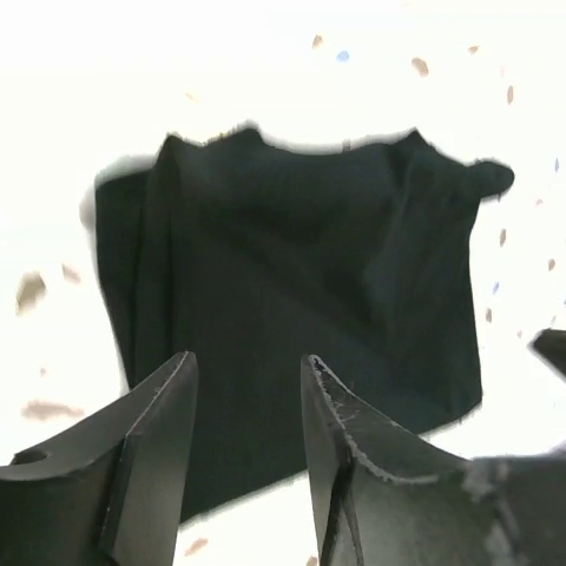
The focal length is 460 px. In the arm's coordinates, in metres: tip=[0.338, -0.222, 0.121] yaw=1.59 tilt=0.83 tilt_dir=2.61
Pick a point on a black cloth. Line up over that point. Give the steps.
Black cloth: pixel (250, 254)
Where the gripper would land: (155, 307)
Gap right in the picture: about 0.054 m
Gap up in the picture: about 0.025 m
Picture right, in the arm's axes = (cos(yaw), sin(yaw)) = (cos(1.59), sin(1.59)) = (-0.019, 1.000)
Picture up, in the arm's axes = (-sin(yaw), cos(yaw)) = (-1.000, -0.019)
Move = gap right * picture right + gap up * picture up = 0.054 * (-0.019, 1.000) + 0.025 * (-1.000, -0.019) = (-0.026, 0.054) m
New position = tip + move = (0.338, -0.222) + (-0.026, 0.054) = (0.312, -0.168) m
Length of the move = sqrt((-0.026)^2 + 0.054^2) = 0.060 m
Lined up already (within 0.02 m)? 0.060 >= 0.02, so no
